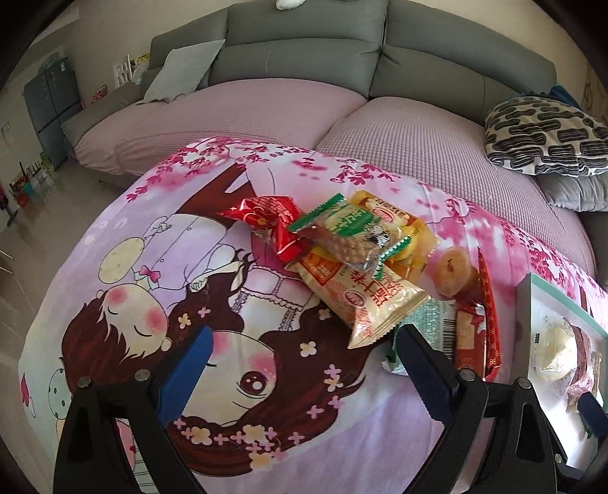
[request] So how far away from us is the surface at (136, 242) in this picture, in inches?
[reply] About 8 in from the camera.
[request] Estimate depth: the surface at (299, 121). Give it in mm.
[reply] Close to 449 mm.
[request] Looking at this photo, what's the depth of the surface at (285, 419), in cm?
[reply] The camera is 14 cm from the surface at (285, 419).
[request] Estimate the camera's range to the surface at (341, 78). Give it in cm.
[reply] It's roughly 65 cm from the lens.
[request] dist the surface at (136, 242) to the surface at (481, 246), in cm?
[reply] Approximately 40 cm.
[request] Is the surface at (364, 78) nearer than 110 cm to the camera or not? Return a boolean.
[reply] true
